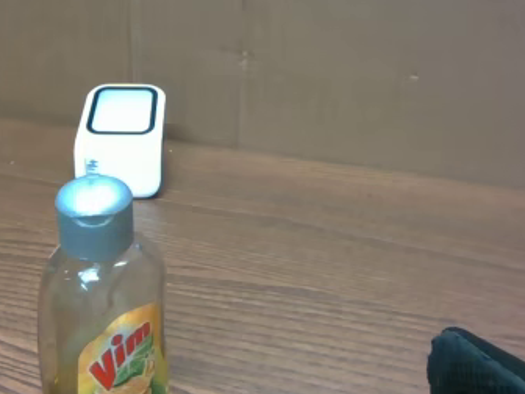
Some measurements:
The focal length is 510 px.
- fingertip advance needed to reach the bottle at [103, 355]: 9 centimeters
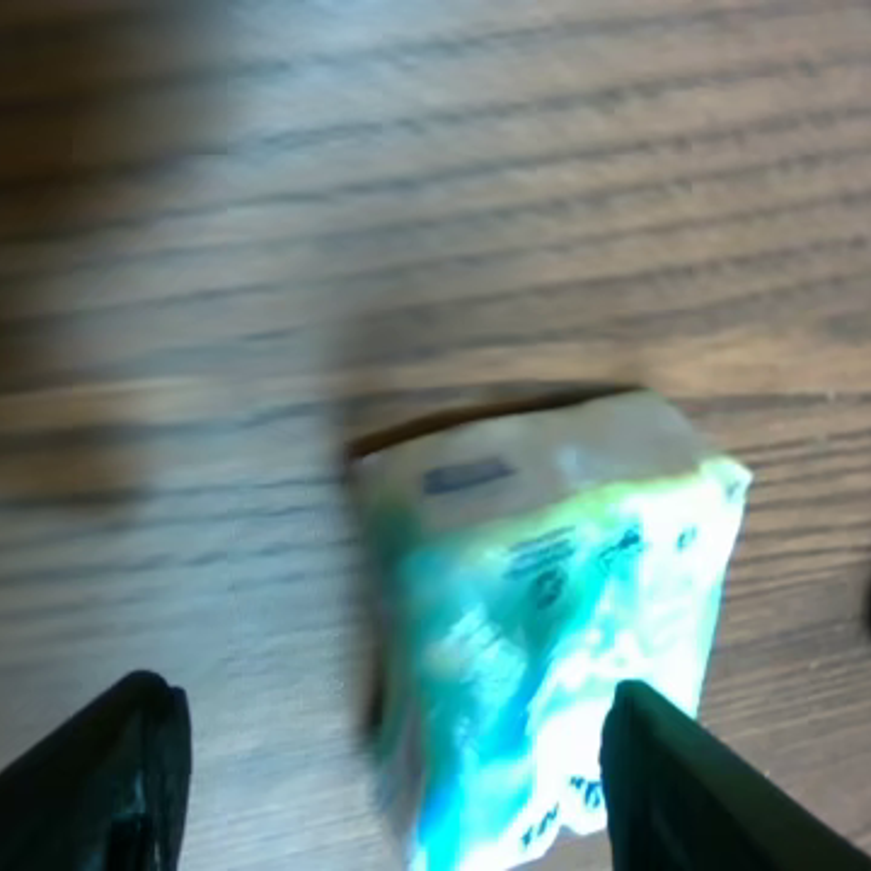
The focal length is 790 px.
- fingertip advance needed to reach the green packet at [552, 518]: 2 centimeters
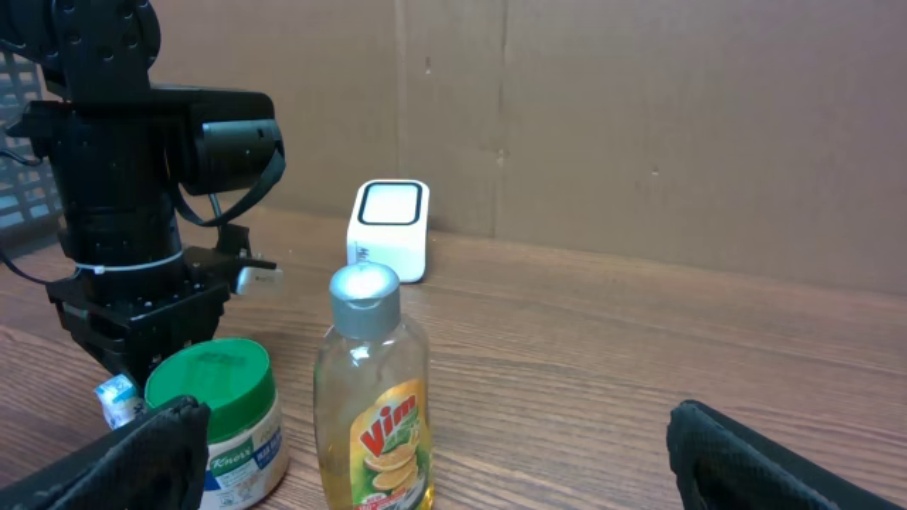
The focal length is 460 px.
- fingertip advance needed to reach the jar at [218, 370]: 14 centimeters
